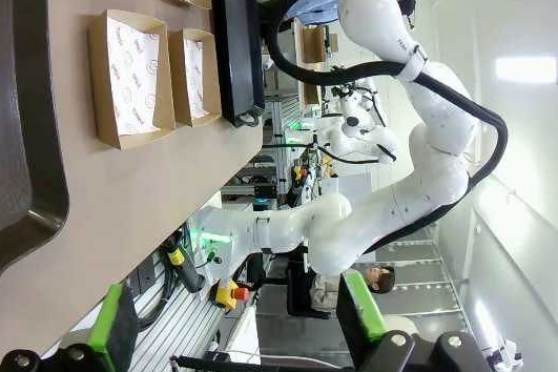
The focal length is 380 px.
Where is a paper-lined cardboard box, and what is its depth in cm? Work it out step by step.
Position in the image: (197, 55)
Edges: (190, 28), (199, 125)
Size in the image = sqrt((199 - 190)^2 + (125 - 28)^2) = 97 px
Actual size ≈ 16.0 cm
Depth = focal length * actual size / size in the image = 380 * 16.0 / 97 = 62.7 cm
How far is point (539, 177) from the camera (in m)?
2.35
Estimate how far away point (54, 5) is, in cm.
31.2
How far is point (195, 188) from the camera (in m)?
0.64
